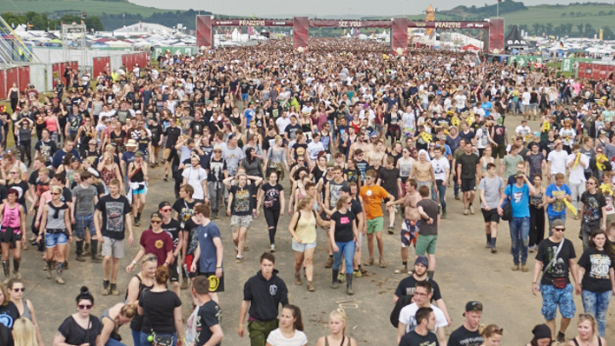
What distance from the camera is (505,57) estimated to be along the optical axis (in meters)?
73.2

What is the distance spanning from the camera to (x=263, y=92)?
31.3m

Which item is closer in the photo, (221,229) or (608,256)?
(608,256)

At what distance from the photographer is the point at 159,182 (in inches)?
746

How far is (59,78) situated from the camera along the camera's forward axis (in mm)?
40964

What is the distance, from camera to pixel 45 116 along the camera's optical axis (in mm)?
19494

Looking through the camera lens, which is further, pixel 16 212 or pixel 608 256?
pixel 16 212

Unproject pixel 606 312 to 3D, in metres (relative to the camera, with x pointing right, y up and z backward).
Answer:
(3.56, -1.66, -9.79)

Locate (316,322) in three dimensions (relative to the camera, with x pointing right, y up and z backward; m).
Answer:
(0.11, -1.84, -10.19)

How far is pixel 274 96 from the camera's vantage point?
2864 cm

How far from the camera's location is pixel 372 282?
12030 millimetres

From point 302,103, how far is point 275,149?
910 cm

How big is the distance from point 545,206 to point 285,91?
17586 mm

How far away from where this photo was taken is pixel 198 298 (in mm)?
7217

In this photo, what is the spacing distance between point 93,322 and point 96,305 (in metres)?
3.63

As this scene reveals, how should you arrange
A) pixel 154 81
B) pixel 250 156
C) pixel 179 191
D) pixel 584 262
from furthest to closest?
1. pixel 154 81
2. pixel 250 156
3. pixel 179 191
4. pixel 584 262

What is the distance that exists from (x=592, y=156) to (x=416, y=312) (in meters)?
10.3

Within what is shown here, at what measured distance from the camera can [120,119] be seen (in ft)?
66.0

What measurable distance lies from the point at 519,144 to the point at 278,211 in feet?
17.7

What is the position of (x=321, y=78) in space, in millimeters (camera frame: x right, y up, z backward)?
(678, 4413, -38511)

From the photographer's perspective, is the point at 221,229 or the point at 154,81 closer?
the point at 221,229

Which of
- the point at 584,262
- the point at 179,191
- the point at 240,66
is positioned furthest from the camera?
the point at 240,66

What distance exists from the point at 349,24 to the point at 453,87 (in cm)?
4535
